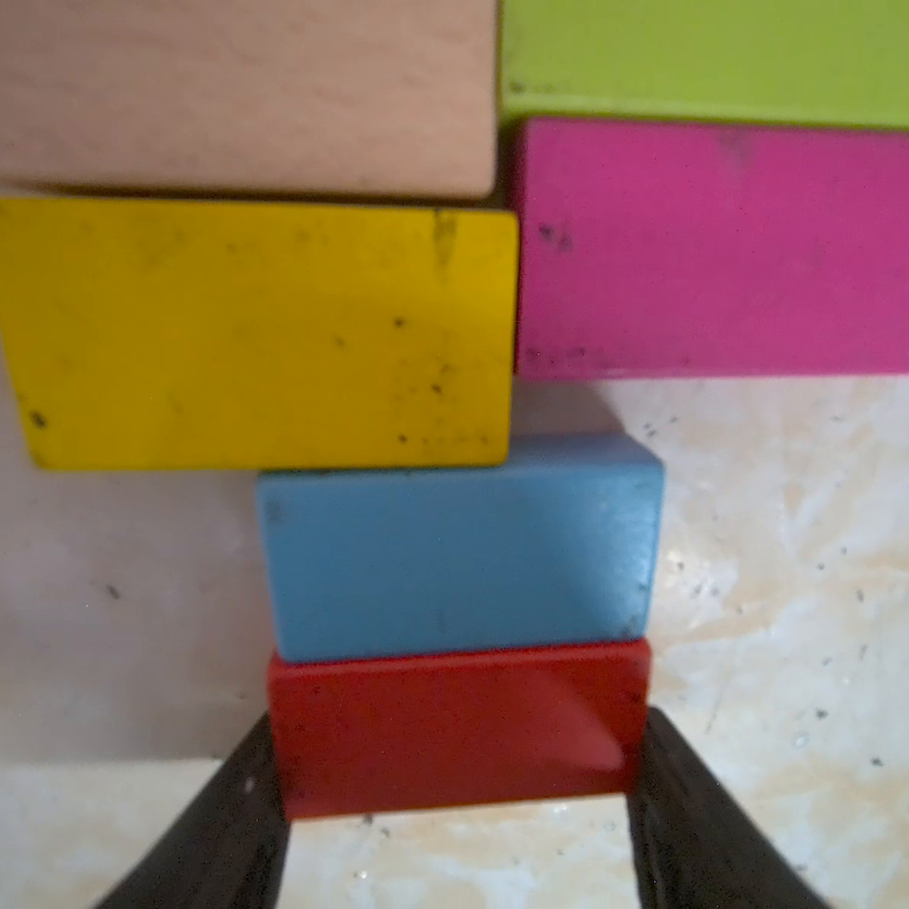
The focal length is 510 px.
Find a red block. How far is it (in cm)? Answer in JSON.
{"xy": [454, 756], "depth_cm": 8.3}
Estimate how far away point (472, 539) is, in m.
0.073
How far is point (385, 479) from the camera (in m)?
0.069
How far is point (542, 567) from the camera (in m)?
0.076
